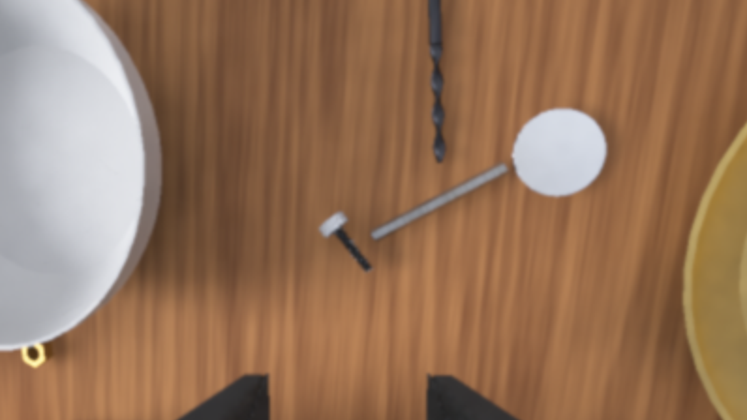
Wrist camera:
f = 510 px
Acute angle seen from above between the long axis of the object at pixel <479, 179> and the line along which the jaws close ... 28 degrees
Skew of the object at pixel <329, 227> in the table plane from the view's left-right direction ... 51 degrees
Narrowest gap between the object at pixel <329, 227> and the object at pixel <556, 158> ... 0.052 meters
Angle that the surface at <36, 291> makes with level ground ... 40 degrees
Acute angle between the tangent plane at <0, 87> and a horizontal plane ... 0 degrees
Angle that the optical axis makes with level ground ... 80 degrees
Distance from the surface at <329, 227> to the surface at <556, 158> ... 0.071 meters
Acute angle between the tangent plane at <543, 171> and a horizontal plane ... 0 degrees
